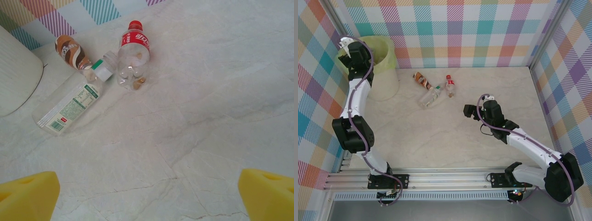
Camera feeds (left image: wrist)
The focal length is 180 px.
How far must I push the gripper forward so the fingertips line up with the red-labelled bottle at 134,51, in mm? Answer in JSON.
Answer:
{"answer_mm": 271}
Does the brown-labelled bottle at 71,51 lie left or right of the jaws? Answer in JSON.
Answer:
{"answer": "left"}
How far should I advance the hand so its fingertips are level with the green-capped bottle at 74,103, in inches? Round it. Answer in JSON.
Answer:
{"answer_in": 10}
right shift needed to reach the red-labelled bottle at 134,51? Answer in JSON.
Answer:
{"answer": false}
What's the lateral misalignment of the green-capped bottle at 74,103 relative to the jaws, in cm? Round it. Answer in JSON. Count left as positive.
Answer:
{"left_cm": 14}
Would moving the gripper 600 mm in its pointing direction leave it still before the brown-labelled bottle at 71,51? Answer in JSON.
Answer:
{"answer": false}
